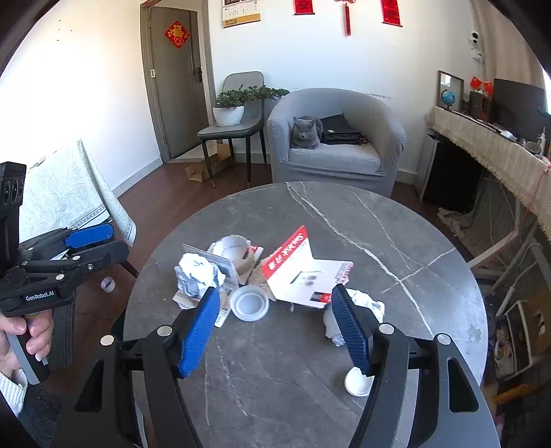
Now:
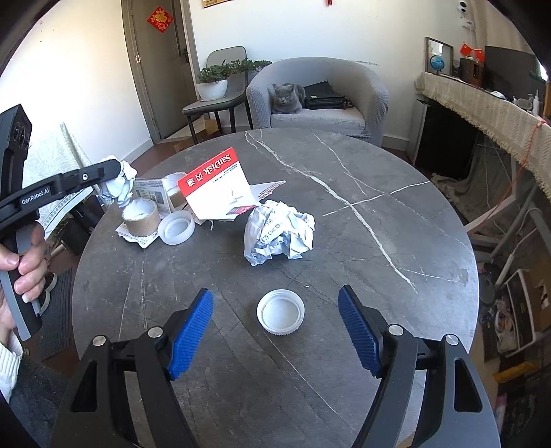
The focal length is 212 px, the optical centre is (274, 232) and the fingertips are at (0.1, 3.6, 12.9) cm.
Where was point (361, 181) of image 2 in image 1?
[405, 254]
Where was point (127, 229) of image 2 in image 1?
[188, 299]
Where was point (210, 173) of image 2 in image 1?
[288, 254]
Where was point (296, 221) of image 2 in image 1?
[373, 310]
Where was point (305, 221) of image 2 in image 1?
[379, 309]
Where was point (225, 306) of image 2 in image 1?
[314, 379]
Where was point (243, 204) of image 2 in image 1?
[324, 289]
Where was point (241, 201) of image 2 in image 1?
[318, 284]
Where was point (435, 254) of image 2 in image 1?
[459, 319]
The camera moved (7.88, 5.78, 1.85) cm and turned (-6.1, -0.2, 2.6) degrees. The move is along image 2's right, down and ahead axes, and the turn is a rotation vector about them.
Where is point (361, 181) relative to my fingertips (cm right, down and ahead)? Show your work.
Same point in image 1: (405, 254)
Lens distortion: too large to triangulate
Depth ≈ 23.9 cm
Right of the camera ≈ 10.6 cm
Down from the camera ≈ -6.2 cm
Offset = (right, down, depth) − fingertips = (10.6, -6.2, 23.9) − (0.1, 3.6, 12.9) = (10.5, -9.8, 11.0) cm
Would closing now pinch that exact spot? no
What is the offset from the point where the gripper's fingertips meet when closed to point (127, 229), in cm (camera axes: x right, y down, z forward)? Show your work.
Same point in image 1: (188, 299)
Lens distortion: too large to triangulate
Depth ≈ 20.9 cm
Right of the camera ≈ -17.7 cm
Down from the camera ≈ -0.4 cm
Offset = (right, down, depth) − fingertips = (-17.7, -0.4, 20.9) − (0.1, 3.6, 12.9) = (-17.8, -4.0, 8.0) cm
Would closing now pinch that exact spot? no
